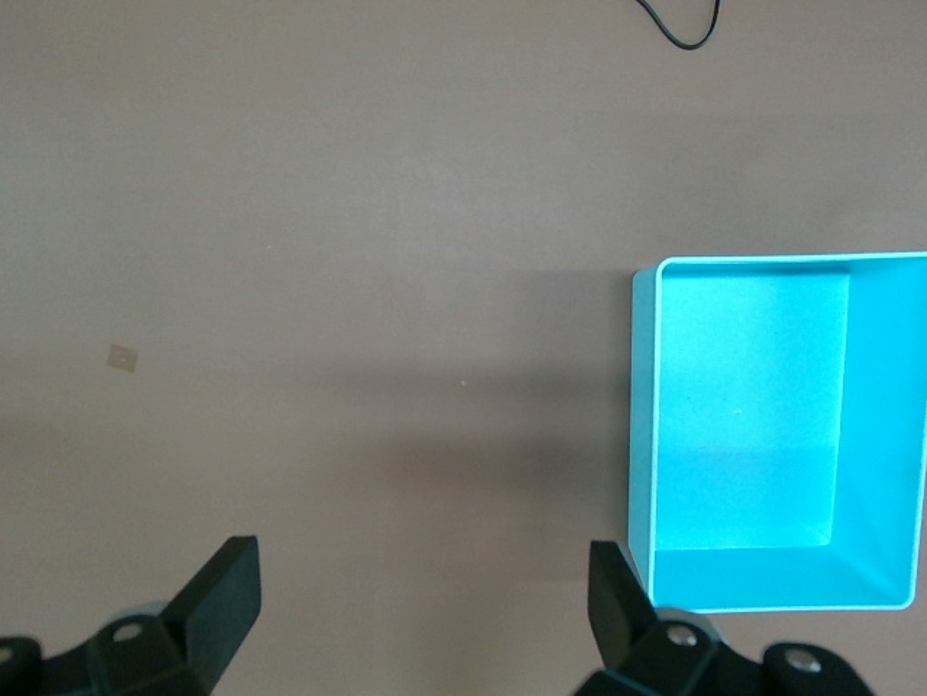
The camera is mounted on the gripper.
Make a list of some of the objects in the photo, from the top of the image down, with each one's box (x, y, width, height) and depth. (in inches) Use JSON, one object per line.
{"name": "blue plastic bin", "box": [629, 252, 298, 360], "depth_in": 22.9}
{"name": "small beige square", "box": [107, 345, 31, 28], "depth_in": 22.8}

